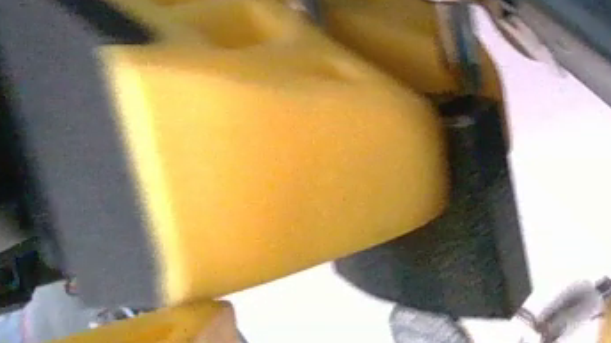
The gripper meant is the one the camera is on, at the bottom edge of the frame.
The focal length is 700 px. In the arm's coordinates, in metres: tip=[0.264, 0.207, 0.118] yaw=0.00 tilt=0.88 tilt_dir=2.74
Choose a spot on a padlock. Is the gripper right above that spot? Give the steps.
Padlock: pixel (457, 226)
Where the gripper would land: (426, 325)
Offset right in the picture ≈ 0.006 m
Offset up in the picture ≈ 0.016 m
Picture right, in the arm's axes = (cos(yaw), sin(yaw)) = (cos(0.00), sin(0.00)) = (1.000, 0.000)
Picture up, in the arm's axes = (-sin(yaw), cos(yaw)) = (0.000, 1.000)
Move = offset right × picture right + offset up × picture up = 0.006 × (1.000, 0.000) + 0.016 × (0.000, 1.000) = (0.006, 0.016) m
Goal = tip + move = (0.264, 0.207) + (0.006, 0.016) = (0.270, 0.223) m
Distance to move = √(0.006² + 0.016²) = 0.017 m
Lined up (within 0.02 m)? 0.017 < 0.02, so yes
